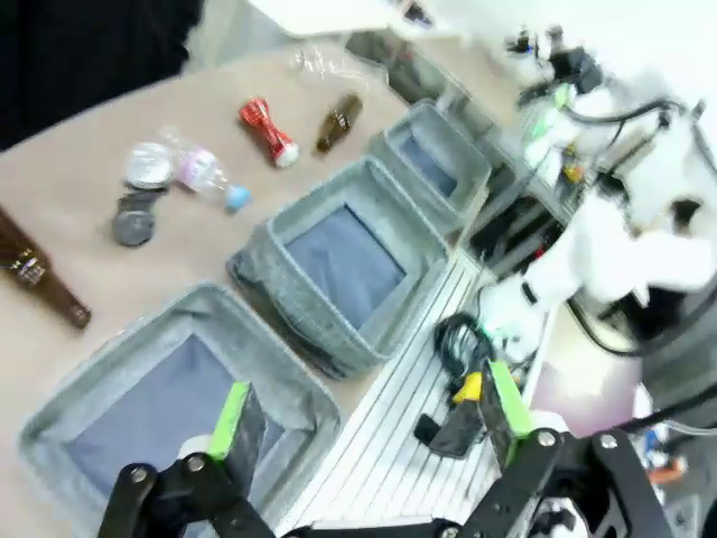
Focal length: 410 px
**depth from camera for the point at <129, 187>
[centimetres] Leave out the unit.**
36.0

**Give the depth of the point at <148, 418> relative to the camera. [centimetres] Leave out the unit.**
36.3

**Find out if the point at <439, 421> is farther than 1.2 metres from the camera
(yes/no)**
No.

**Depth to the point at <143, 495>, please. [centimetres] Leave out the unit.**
7.7

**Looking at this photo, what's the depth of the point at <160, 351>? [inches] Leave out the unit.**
15.9

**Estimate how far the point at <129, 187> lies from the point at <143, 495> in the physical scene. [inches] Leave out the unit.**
14.4

